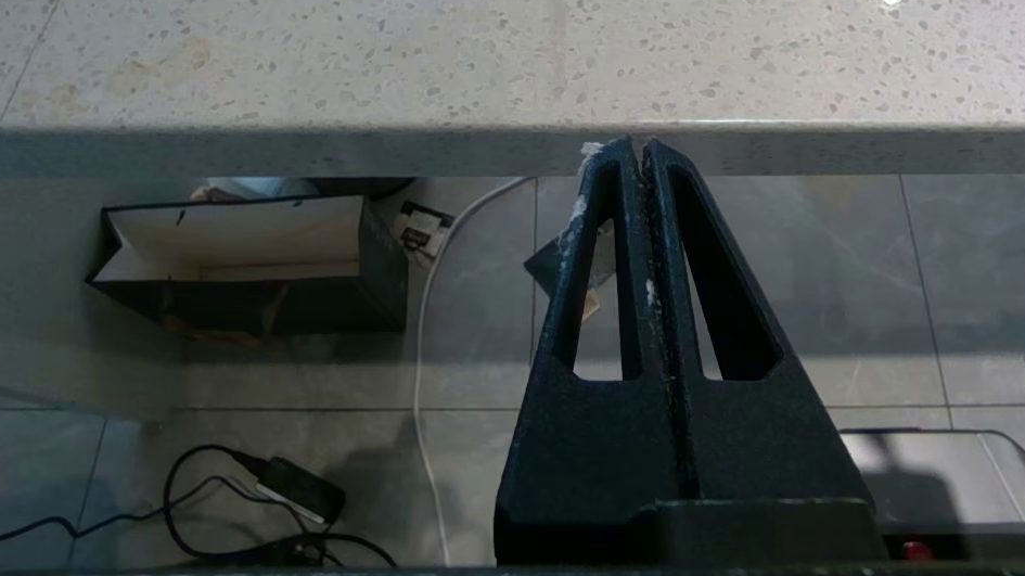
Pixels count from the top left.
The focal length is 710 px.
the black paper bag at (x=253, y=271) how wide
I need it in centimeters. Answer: 17.1 cm
